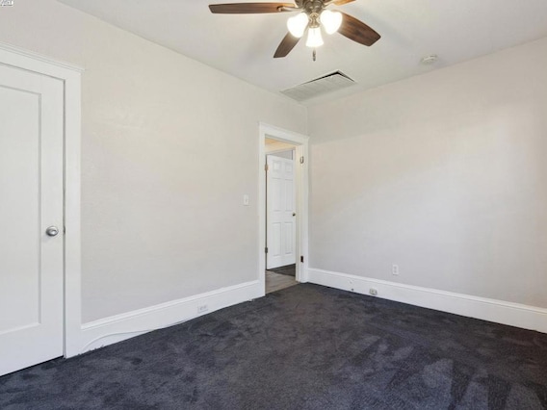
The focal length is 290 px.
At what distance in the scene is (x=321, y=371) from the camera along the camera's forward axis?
1.98 meters

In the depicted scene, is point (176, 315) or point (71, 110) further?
point (176, 315)

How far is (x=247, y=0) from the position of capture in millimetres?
2160

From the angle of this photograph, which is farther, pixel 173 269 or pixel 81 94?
pixel 173 269

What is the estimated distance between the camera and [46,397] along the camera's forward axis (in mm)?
1779

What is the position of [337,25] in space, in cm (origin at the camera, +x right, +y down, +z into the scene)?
(41, -113, 180)

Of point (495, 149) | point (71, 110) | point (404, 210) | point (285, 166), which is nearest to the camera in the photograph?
point (71, 110)

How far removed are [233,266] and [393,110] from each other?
269 centimetres

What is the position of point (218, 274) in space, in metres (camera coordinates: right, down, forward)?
(-0.61, 0.78, 3.24)

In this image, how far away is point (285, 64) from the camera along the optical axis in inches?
120

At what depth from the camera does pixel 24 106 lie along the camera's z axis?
6.92ft

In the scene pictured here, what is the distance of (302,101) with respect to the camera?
4.13 meters

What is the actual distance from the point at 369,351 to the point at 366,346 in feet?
0.25

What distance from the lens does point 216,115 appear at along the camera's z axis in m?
3.23

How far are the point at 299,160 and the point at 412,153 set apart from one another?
5.35ft

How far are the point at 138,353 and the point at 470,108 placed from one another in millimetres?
3805

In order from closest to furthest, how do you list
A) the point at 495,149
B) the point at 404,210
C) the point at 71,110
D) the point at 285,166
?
the point at 71,110, the point at 495,149, the point at 404,210, the point at 285,166

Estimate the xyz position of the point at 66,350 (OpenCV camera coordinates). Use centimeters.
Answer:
(-154, 109, 223)

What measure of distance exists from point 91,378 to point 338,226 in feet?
10.0

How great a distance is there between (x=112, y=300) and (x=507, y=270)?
3604mm

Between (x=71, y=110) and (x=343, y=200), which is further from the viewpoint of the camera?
(x=343, y=200)

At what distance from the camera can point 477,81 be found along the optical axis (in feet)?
9.37

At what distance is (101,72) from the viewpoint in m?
2.43
